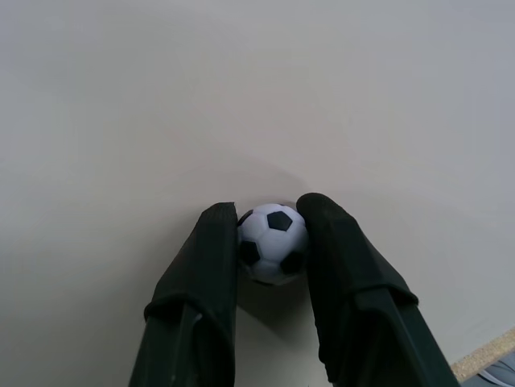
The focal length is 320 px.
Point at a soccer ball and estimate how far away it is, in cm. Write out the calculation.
Pixel: (273, 243)
Edges: (273, 203), (273, 285)
Apparent span = 285 - 203 = 82 px
Physical span ≈ 2.1 cm
Distance from the camera = focal length * physical span / apparent span = 320 * 2.1 / 82 = 8.2 cm
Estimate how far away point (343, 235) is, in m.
0.070
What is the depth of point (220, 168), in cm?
10.8
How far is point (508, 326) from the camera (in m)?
0.092
